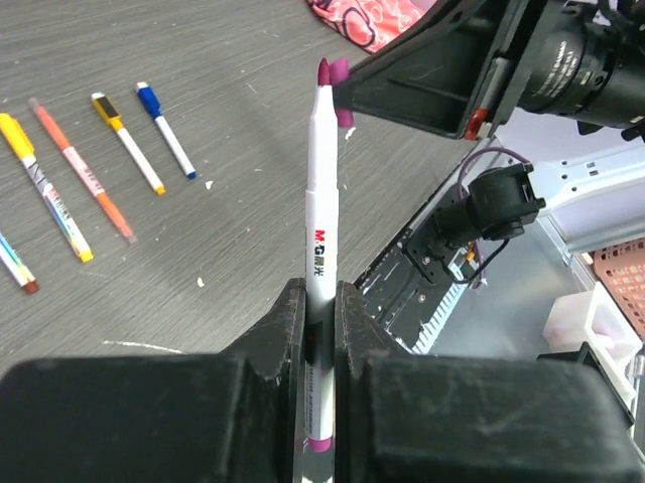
Comparing the white pen @ column 320, row 201 and the cap @ column 345, row 118, the more distant object is the cap.
Measured in 3D, the distance from the white pen @ column 320, row 201 to the cap @ column 345, row 118 is 15.7 centimeters.
From where the picture was taken, point column 243, row 57 is about 49.8 centimeters away.
From point column 49, row 20 to point column 589, row 100 it is 47.0 centimeters.
The picture puts point column 602, row 457 at a depth of 3.0 centimeters.
Point column 285, row 255 lies at roughly 44.3 centimeters from the camera.
The Euclidean distance from point column 243, row 57 to point column 285, row 255 measures 26.2 centimeters.
In the real scene, point column 50, row 319 and point column 174, row 14 are separated by 36.6 centimeters, point to point.
